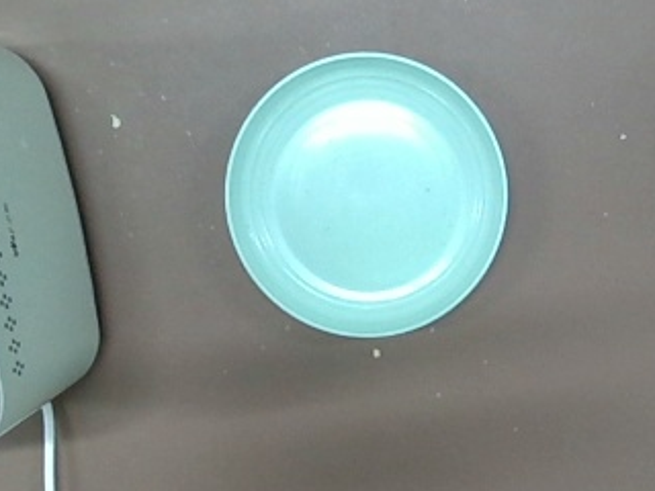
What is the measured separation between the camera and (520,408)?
59.6 centimetres

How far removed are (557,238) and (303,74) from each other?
217 millimetres

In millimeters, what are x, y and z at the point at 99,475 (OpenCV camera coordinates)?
(-181, 183, 629)

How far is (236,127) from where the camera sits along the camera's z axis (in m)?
0.588

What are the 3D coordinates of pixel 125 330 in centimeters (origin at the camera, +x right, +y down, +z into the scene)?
(-15.2, 6.6, 61.2)

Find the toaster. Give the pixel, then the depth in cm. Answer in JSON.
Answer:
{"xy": [15, 230], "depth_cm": 48.7}

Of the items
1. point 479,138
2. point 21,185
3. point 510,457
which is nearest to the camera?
point 21,185

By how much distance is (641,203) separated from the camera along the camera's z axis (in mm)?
570

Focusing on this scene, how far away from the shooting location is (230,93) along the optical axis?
585 mm

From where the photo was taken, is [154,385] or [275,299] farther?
[154,385]

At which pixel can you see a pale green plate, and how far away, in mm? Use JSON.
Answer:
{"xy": [365, 193], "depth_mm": 579}

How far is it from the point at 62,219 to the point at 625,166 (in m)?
0.398

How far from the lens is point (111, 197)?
601mm

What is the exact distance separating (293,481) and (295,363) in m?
0.097

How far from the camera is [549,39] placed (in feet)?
1.845

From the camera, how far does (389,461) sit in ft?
1.998

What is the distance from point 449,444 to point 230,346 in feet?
0.609

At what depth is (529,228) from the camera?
0.579 meters

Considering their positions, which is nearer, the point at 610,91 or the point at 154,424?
the point at 610,91
